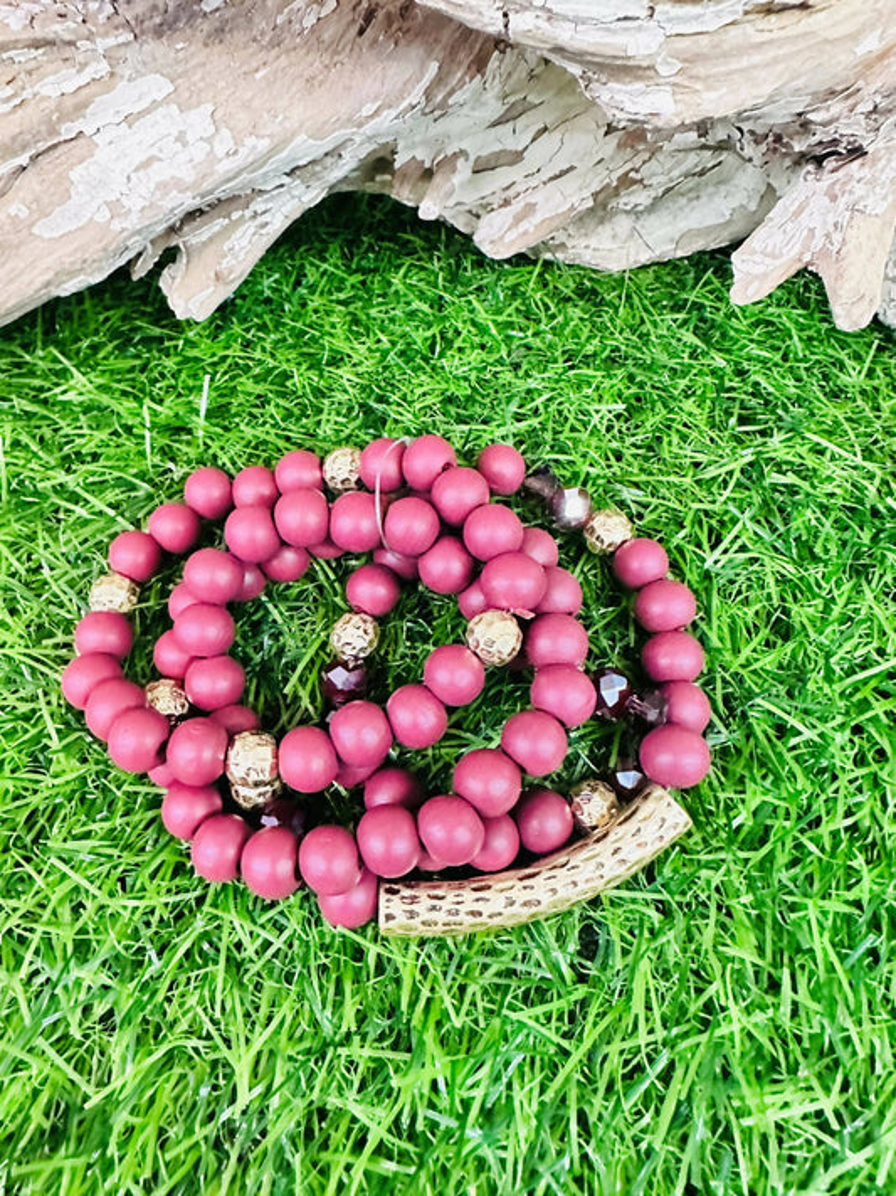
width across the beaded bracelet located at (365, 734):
8.8 cm
